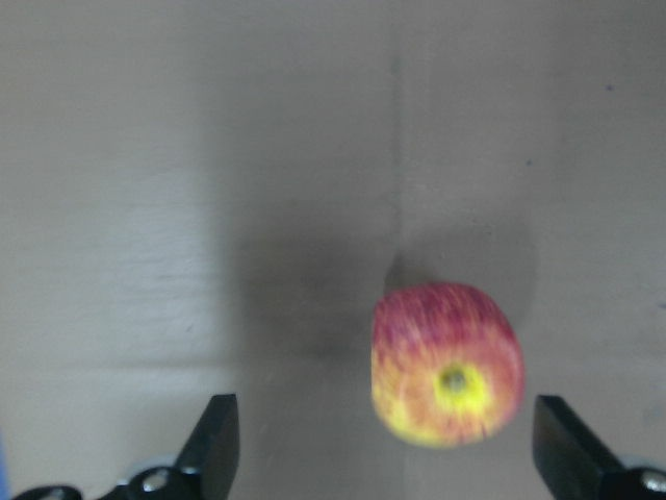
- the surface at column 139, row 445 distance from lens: 26 centimetres
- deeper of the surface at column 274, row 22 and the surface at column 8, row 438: the surface at column 8, row 438
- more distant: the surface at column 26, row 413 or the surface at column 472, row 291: the surface at column 26, row 413
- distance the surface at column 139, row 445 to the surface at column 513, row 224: 22 centimetres
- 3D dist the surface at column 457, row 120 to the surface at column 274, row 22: 9 centimetres
